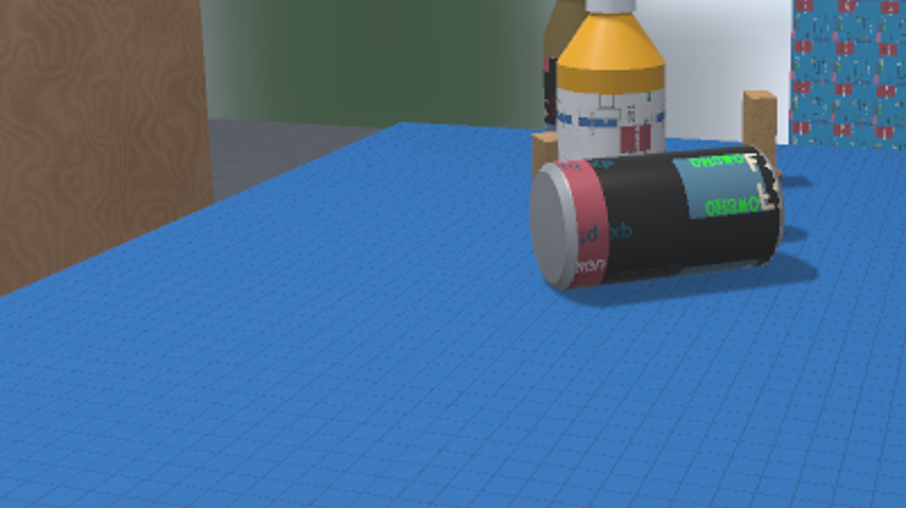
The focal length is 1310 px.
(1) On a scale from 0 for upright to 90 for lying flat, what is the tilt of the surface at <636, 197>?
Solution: ~35 deg
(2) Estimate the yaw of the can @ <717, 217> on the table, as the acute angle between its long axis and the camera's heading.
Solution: ~76 deg
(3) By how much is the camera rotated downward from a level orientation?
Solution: ~17 deg
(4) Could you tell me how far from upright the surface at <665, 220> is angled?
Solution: ~12 deg
